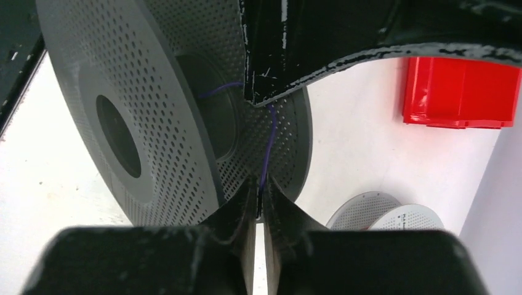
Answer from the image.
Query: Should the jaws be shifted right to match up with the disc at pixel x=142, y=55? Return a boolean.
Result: false
